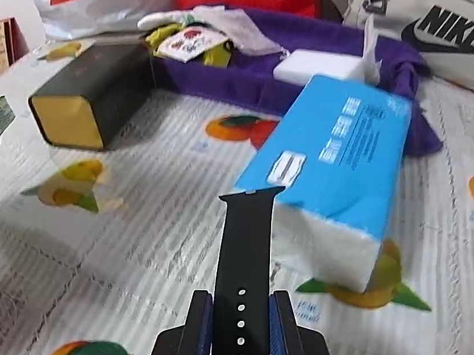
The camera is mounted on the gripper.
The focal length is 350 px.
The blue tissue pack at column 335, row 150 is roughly 8.4 cm across.
